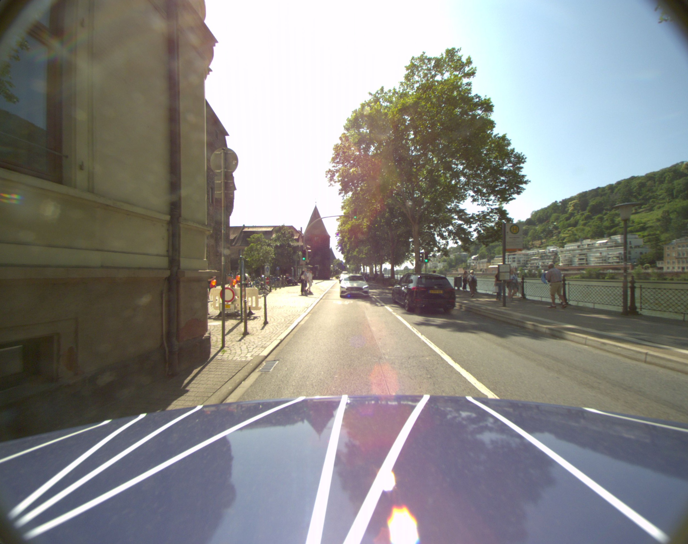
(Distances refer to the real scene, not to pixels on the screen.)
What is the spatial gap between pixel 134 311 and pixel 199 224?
1.72 meters

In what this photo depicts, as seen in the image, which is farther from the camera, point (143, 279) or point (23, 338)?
point (143, 279)

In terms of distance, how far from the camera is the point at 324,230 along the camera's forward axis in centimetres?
6527

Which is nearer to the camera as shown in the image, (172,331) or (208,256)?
(172,331)

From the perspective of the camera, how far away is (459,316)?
8414mm

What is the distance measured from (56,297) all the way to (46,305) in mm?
99

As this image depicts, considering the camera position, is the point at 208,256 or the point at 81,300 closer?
the point at 81,300

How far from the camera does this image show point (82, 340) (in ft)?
8.48

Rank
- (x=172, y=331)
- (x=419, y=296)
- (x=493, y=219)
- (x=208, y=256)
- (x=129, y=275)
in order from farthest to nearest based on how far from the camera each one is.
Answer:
1. (x=208, y=256)
2. (x=493, y=219)
3. (x=419, y=296)
4. (x=172, y=331)
5. (x=129, y=275)

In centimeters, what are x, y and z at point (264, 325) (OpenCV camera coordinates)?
(-265, 166, 789)

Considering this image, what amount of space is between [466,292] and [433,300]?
1226 cm

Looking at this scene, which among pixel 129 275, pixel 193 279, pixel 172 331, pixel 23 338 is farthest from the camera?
pixel 193 279

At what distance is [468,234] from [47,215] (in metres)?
24.4

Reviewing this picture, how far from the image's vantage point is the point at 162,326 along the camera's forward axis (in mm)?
3449

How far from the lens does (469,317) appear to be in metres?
9.75

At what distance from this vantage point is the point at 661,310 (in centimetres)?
741

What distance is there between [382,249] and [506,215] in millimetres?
26965

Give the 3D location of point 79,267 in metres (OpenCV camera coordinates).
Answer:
(-2.82, -0.07, 2.56)

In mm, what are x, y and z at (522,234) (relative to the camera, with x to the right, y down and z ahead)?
(7212, -1626, 9851)

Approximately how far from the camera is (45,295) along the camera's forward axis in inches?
87.8

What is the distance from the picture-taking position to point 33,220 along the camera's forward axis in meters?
2.24

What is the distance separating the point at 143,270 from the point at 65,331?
3.43 feet

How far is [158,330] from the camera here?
3.45 m
